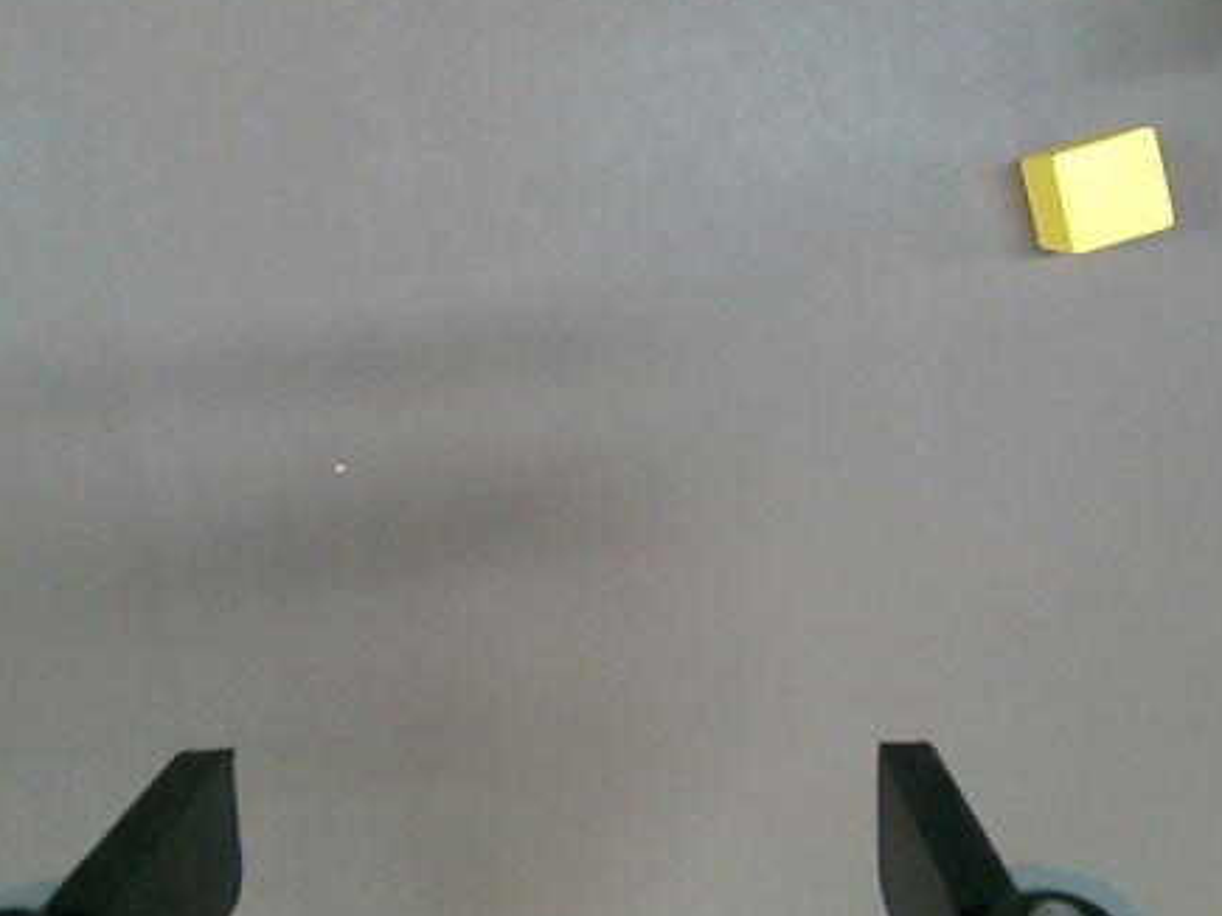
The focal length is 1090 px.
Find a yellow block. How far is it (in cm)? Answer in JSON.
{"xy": [1102, 195], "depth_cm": 51.4}
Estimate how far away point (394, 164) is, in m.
0.565
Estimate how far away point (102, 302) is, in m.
0.579
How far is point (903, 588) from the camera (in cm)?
59.2
